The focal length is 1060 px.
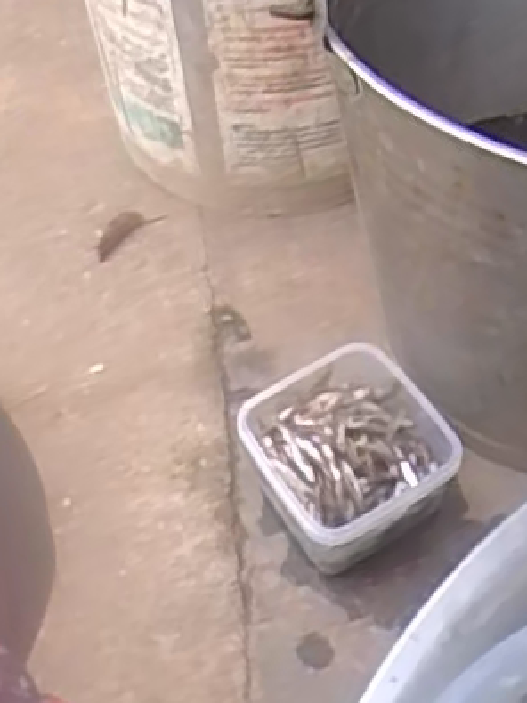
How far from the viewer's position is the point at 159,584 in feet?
2.107

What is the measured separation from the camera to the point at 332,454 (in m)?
0.609

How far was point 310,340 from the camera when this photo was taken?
2.384 feet

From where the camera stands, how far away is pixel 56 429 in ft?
2.381

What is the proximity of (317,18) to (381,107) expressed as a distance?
4.9cm

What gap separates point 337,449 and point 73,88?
1.628 ft

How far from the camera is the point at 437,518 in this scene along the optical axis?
25.10 inches

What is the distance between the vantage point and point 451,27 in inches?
26.64

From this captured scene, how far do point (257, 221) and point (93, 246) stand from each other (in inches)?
5.04

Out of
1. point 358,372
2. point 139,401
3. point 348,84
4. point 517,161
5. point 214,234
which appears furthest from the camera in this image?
point 214,234

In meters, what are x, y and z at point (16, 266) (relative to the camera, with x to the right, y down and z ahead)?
(-0.191, -0.066, 0.815)

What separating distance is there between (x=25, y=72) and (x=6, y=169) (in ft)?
0.455

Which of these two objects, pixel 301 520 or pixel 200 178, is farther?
pixel 200 178

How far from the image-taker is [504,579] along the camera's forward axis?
1.482 feet

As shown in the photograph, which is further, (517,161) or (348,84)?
(348,84)

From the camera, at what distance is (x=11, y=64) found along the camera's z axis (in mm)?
983

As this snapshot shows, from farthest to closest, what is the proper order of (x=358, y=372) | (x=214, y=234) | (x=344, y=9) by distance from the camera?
(x=214, y=234) → (x=358, y=372) → (x=344, y=9)

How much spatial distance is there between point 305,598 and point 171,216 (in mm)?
321

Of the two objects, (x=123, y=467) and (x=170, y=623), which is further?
(x=123, y=467)

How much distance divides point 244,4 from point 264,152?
0.130m

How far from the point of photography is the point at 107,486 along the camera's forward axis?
0.689m

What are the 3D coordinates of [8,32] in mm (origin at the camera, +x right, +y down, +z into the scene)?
(-250, -311, 1007)

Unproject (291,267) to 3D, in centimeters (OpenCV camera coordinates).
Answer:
(2.0, -6.1, 76.9)
